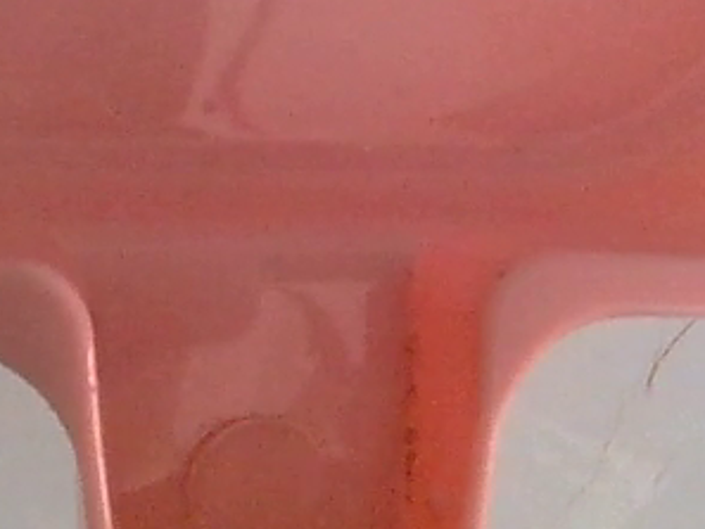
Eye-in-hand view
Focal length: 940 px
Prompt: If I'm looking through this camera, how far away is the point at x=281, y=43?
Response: 8.8 cm or so.

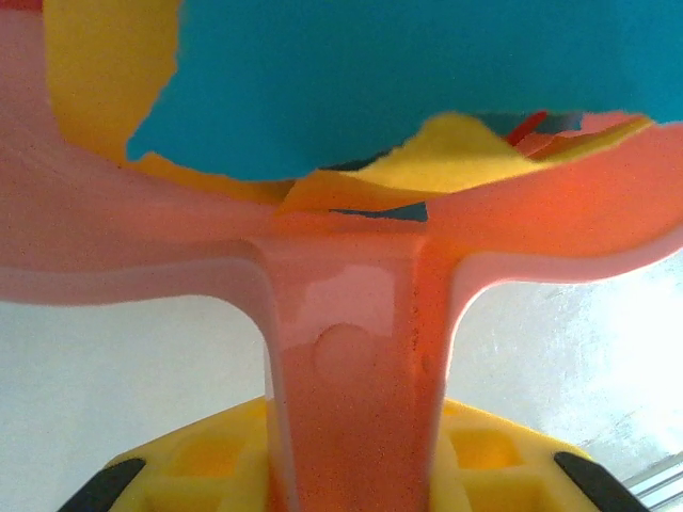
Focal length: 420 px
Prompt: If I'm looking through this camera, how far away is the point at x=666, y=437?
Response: 21.8 cm or so.

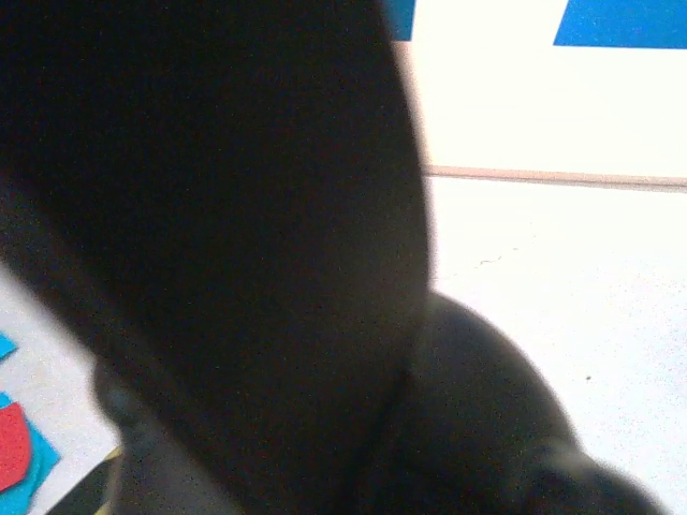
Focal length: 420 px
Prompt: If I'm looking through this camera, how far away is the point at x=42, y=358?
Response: 30.3 cm or so.

